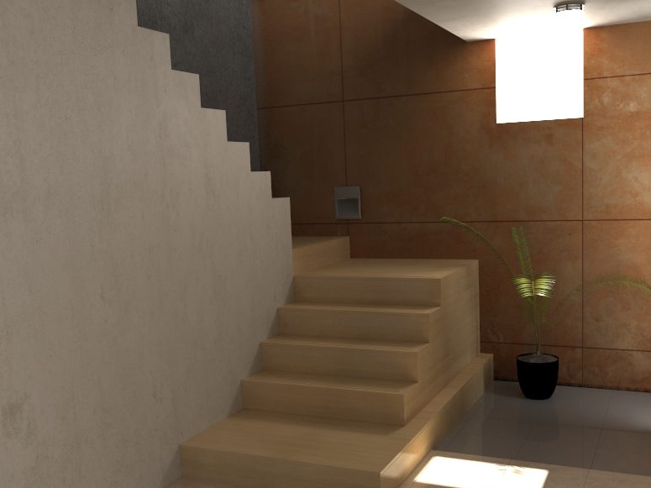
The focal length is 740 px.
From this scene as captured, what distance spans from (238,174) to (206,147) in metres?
0.36

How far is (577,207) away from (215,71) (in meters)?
2.86

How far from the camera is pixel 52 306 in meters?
3.16

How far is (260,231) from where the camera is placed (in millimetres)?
4751

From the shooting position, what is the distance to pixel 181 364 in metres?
3.98

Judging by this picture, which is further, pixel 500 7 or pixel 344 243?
pixel 344 243

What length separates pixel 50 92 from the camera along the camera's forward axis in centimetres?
316

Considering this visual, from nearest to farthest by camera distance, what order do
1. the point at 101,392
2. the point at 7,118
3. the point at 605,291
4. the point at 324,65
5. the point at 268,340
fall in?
the point at 7,118 → the point at 101,392 → the point at 268,340 → the point at 605,291 → the point at 324,65

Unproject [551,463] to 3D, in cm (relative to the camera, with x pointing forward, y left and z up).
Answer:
(402, -123, -119)

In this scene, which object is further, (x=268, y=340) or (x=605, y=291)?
(x=605, y=291)

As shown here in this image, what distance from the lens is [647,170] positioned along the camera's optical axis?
5061 mm

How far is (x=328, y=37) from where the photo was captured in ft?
19.5

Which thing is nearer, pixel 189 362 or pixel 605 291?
pixel 189 362

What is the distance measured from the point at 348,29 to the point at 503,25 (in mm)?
1389

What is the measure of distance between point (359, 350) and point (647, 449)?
171cm

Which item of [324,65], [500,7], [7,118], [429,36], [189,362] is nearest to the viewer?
[7,118]

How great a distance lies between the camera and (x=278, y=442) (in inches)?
155

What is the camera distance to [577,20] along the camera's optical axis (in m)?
4.86

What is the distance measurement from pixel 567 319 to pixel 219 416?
2.63 m

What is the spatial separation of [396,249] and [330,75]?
4.85 ft

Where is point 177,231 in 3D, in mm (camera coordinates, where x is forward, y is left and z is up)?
(3957, 785, 66)

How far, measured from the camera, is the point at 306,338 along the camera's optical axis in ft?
15.7

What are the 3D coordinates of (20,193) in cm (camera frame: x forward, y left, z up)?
(301, 123, 20)
